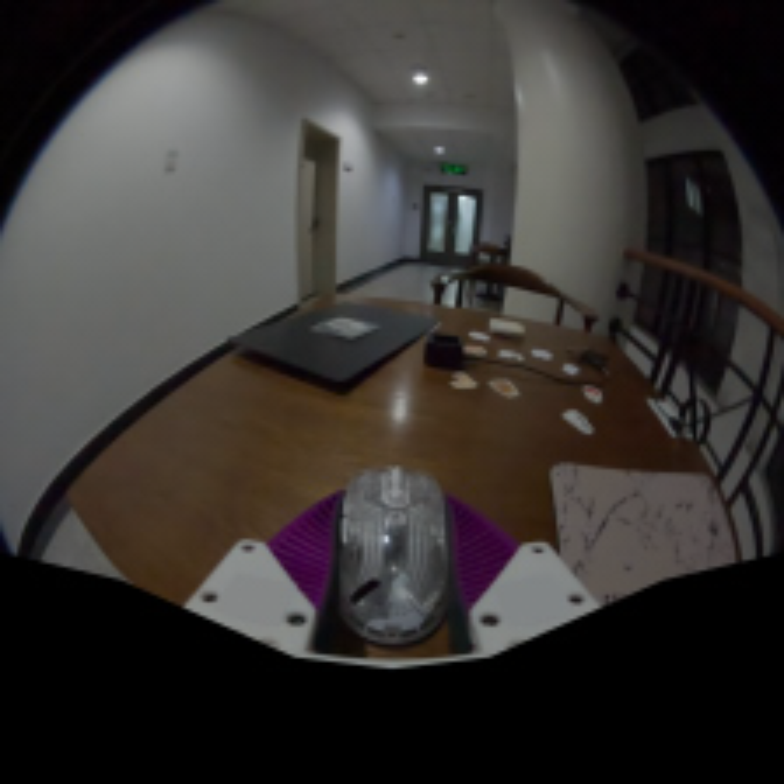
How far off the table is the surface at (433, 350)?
0.022 meters.
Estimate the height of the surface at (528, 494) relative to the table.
0.000 meters.
